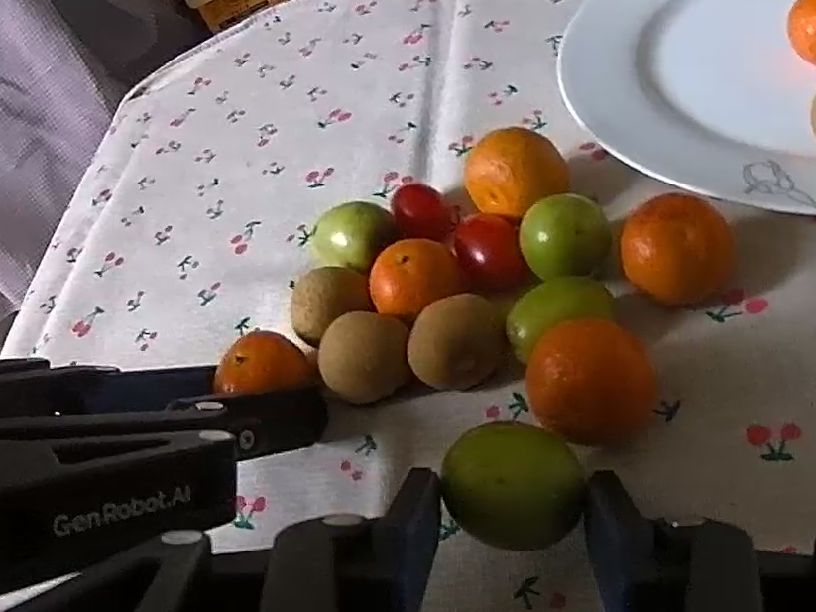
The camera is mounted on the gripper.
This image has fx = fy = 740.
Using screen coordinates where y increases downward, is the dy needed to move a cursor from the kiwi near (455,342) to the green fruit near (510,477) positive or negative?
Positive.
Were the photo printed and hung upside down on a wall, which of the green fruit near (510,477) or the kiwi would be seen nearer the floor?
The kiwi.
Compared with panning left, does panning the camera right carry more or less chance of the white plate near (680,69) blocking the middle of the view?
More.
Would an on-camera flash light the green fruit near (510,477) less strongly than the kiwi?
No.
If this image were split down the middle into two tiles, which tile would hold the white plate near (680,69), left or right?
Right.
If the lens is focused on the green fruit near (510,477), should I tell the photographer to turn the focus nearer or farther to sharpen the kiwi?
Farther.
